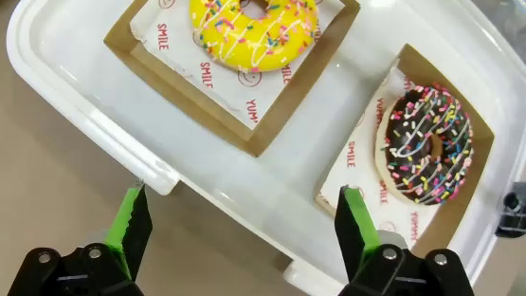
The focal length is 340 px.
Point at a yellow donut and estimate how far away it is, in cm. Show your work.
Pixel: (246, 44)
Opposite edges: (190, 10), (316, 10)
Size in the image = 316 − 190 = 126 px
Actual size ≈ 9.2 cm
Distance from the camera = focal length × actual size ÷ size in the image = 340 × 9.2 ÷ 126 = 24.8 cm
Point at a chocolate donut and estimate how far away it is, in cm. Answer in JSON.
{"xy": [424, 153], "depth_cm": 22.1}
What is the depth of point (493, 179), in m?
0.266
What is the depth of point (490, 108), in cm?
28.1
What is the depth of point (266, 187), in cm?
24.5
